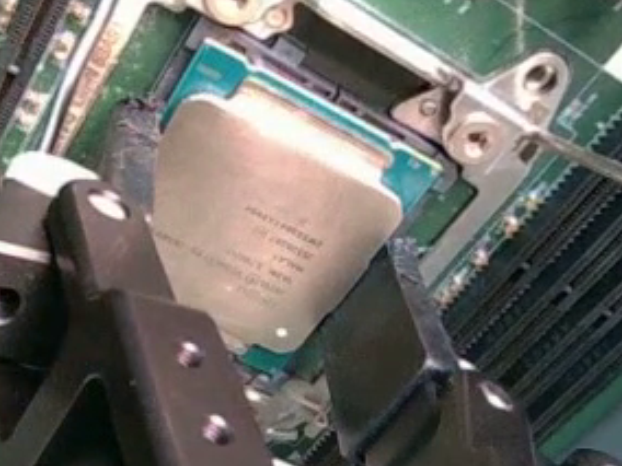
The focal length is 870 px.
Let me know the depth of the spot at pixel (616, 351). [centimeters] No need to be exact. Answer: Estimated at 18 cm.
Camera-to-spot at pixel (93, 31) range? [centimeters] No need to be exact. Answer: It's about 14 cm away.
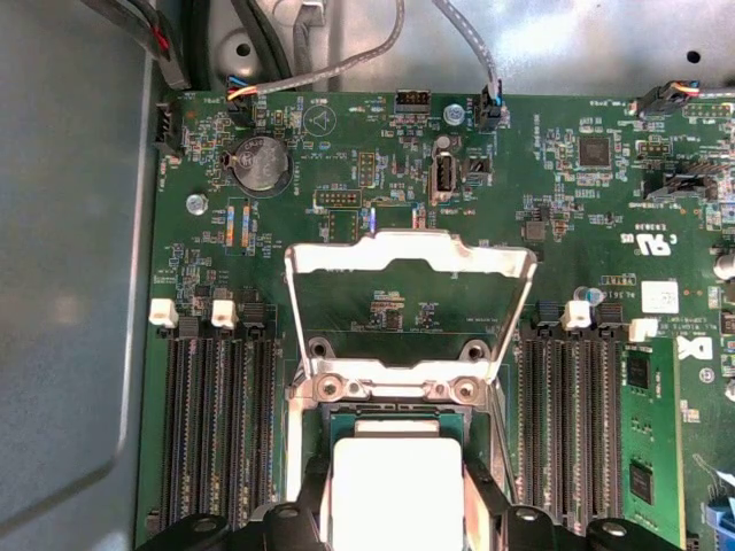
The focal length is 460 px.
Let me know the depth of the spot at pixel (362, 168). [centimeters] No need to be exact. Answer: Estimated at 17 cm.
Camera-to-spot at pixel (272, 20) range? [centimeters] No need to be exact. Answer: It's about 19 cm away.
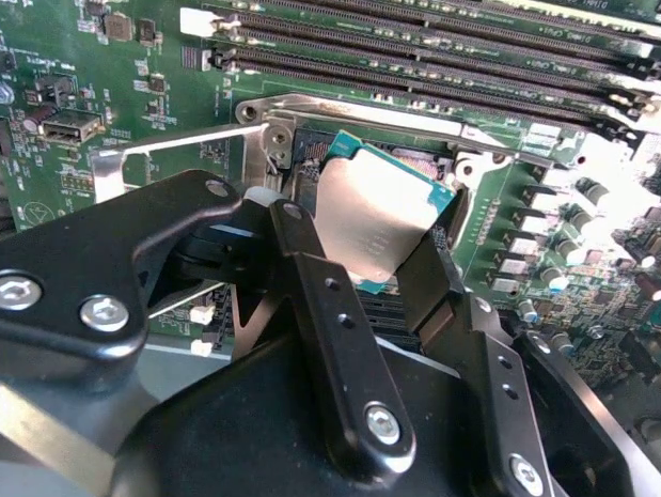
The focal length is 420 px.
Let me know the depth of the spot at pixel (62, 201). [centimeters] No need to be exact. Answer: Estimated at 17 cm.
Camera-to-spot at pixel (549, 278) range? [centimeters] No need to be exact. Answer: It's about 18 cm away.
